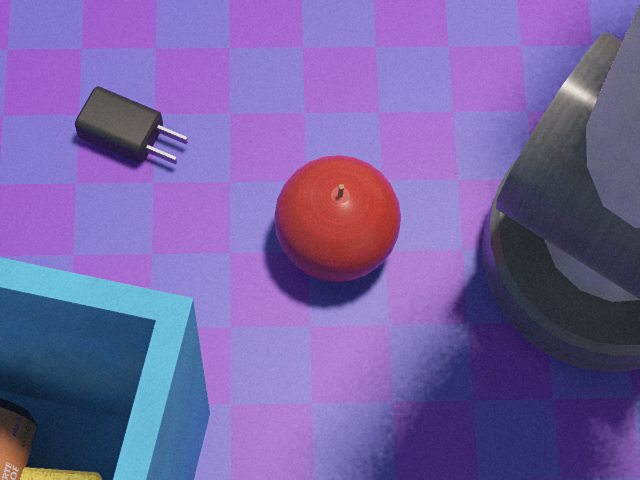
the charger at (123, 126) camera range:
73 cm
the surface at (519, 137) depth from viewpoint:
75 cm
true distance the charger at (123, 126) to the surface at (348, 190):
13 cm
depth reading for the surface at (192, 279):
72 cm
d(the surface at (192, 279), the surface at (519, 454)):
19 cm
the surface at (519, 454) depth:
69 cm
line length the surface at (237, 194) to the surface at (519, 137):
15 cm
